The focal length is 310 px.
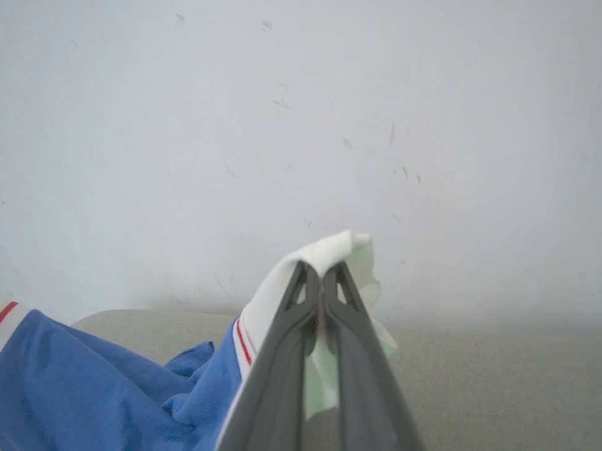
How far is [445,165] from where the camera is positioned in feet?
1.33

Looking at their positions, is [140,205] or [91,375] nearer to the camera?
[91,375]

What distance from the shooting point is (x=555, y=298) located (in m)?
0.45

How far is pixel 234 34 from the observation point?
0.41 metres

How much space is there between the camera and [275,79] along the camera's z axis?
1.378ft

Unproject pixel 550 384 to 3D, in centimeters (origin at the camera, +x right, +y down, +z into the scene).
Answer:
(28.8, 18.5, 33.4)

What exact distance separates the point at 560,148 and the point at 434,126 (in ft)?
0.50

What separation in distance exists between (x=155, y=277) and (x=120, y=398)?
54.2 cm

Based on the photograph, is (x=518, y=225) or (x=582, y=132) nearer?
(x=582, y=132)

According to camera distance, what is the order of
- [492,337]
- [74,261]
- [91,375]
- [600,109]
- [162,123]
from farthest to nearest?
[74,261] → [162,123] → [492,337] → [600,109] → [91,375]

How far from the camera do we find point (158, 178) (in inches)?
22.62

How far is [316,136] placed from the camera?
1.449 ft

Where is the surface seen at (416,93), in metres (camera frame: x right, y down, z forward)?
(0.140, -0.163, 0.372)

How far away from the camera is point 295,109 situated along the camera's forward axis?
1.419ft

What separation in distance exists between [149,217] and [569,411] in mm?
707

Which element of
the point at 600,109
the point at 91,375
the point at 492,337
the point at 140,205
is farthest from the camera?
the point at 140,205

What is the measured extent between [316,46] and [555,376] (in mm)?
495

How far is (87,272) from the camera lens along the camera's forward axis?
0.82 metres

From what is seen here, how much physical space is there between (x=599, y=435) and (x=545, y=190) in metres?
0.28

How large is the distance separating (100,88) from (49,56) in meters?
0.10

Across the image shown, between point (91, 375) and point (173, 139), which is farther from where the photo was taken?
point (173, 139)

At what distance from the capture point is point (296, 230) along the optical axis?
54.0 cm

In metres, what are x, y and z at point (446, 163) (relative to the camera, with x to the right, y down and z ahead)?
(0.193, -0.082, 0.403)
